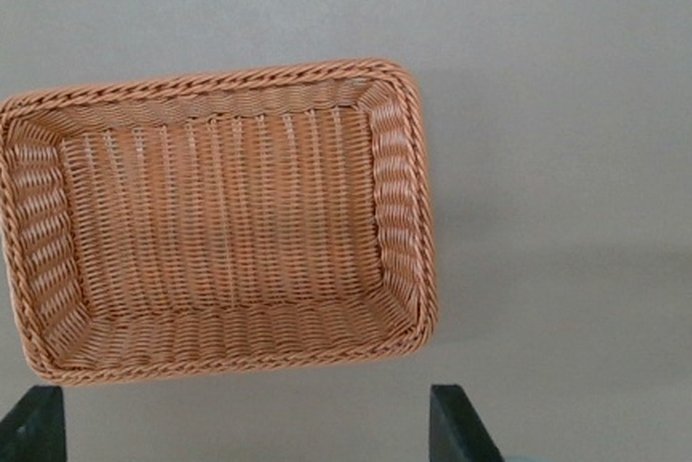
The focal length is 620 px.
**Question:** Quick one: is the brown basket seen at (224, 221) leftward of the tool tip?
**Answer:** Yes.

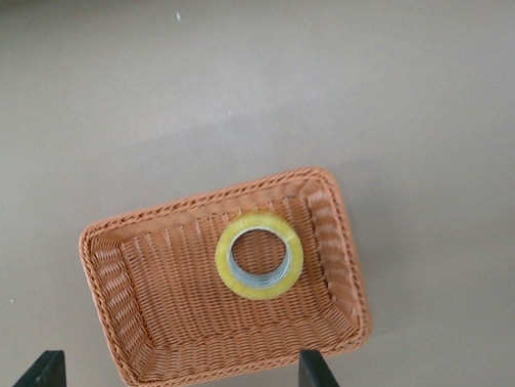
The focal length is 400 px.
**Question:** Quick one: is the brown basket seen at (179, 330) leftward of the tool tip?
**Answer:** Yes.

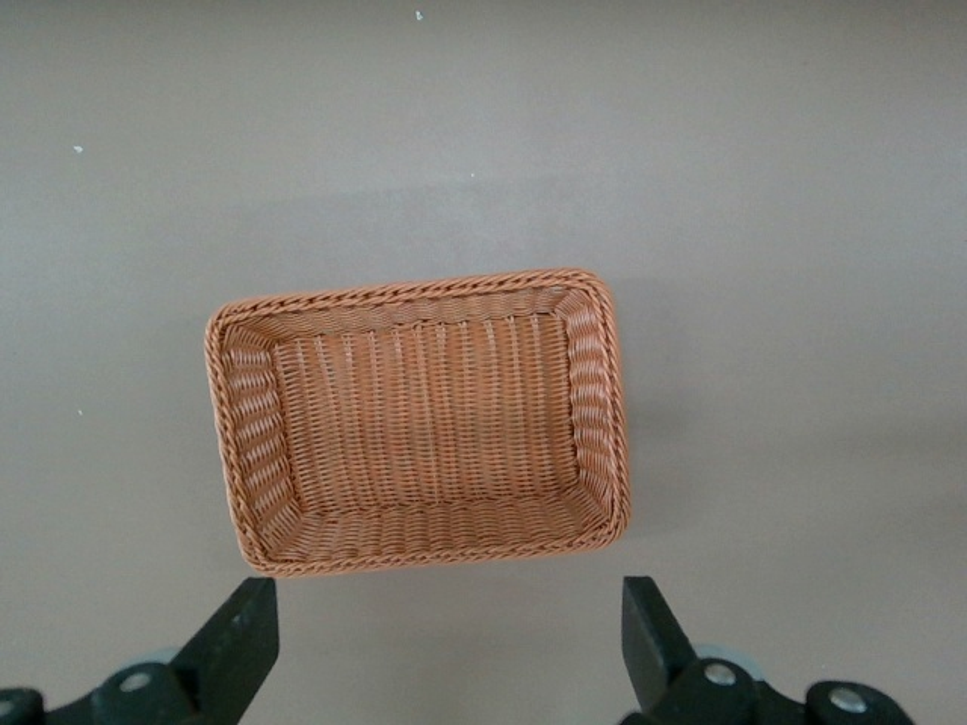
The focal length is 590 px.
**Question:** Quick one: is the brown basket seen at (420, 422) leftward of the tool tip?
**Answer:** Yes.

